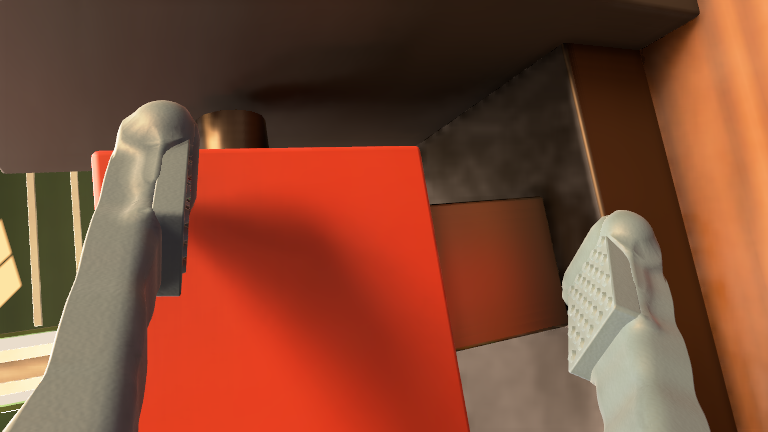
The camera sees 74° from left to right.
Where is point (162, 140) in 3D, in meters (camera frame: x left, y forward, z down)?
(0.047, 0.109, -0.016)

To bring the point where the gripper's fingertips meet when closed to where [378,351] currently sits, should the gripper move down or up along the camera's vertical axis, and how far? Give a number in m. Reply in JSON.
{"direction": "down", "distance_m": 0.044}

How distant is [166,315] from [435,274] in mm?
82

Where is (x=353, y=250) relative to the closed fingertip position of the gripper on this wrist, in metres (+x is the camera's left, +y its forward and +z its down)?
(0.013, 0.023, 0.014)

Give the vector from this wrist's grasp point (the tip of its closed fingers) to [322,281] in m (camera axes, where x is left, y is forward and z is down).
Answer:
(0.022, 0.016, 0.023)

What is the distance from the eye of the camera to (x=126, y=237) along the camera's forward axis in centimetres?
8.6

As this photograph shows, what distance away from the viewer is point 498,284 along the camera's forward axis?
21.6cm

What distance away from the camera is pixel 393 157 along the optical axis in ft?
0.563

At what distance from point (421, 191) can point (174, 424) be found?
100 mm

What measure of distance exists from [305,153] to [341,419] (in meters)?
0.079

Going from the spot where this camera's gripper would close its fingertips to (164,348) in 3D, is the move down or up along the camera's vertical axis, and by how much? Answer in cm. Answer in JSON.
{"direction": "down", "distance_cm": 3.7}

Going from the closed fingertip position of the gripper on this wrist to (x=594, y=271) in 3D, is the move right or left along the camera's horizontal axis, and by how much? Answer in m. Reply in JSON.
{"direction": "right", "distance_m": 0.047}

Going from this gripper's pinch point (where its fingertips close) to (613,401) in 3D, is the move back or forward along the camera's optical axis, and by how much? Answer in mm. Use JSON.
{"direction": "back", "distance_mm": 36}

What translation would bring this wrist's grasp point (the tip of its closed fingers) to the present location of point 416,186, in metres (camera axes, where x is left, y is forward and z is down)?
(-0.008, 0.037, -0.007)

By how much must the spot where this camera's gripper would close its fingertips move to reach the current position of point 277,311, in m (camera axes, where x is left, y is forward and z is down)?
(0.033, 0.009, 0.030)

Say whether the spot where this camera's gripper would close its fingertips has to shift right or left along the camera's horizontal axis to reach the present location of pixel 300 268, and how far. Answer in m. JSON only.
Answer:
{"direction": "left", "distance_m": 0.028}

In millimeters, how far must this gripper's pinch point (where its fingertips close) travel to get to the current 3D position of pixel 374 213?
29

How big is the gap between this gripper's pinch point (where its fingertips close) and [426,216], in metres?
0.038

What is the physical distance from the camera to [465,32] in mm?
198

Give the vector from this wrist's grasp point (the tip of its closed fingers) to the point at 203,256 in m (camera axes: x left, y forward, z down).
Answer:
(0.052, 0.004, 0.014)
